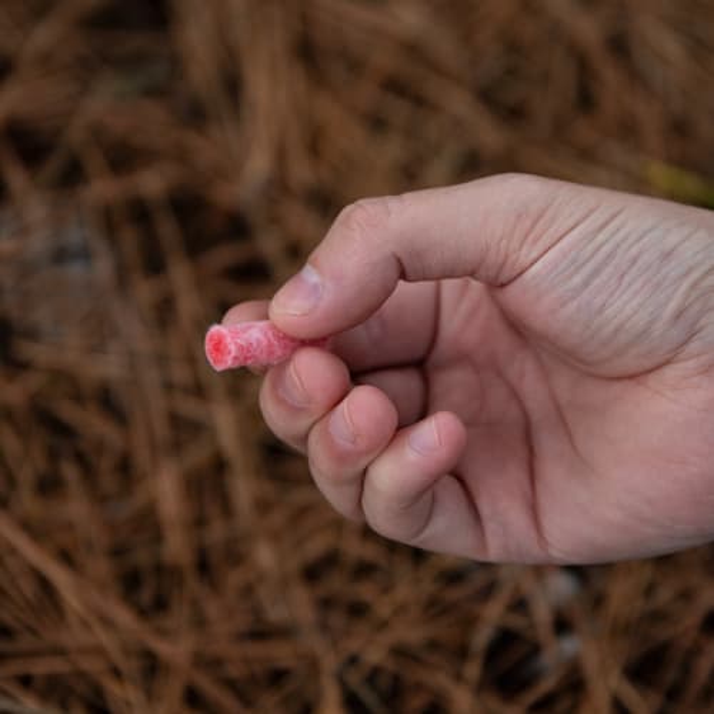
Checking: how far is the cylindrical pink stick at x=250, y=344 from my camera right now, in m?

about 0.334 m

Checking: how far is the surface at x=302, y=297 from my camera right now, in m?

about 0.334 m

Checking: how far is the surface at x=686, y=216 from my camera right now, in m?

about 0.348 m

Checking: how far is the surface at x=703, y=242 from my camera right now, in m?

about 0.346 m

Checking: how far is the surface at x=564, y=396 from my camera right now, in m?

about 0.378 m

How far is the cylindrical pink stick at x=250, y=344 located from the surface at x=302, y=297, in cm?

about 1.6 cm

